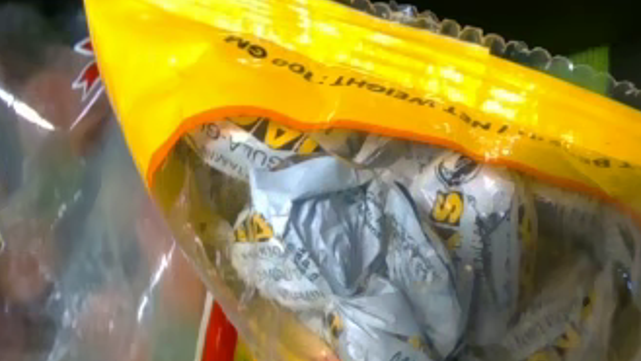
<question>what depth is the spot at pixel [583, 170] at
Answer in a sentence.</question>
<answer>The depth is 7.4 centimeters.</answer>
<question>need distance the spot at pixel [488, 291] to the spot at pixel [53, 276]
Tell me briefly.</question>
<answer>roughly 9.3 centimeters</answer>
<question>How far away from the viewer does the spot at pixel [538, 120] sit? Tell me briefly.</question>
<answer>Maybe 7.5 centimeters.</answer>
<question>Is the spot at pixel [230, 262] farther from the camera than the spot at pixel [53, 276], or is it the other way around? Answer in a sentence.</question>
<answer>The spot at pixel [53, 276] is the farther one.</answer>
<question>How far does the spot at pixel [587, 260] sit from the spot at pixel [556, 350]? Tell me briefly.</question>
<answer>Looks like 1.2 centimeters.</answer>
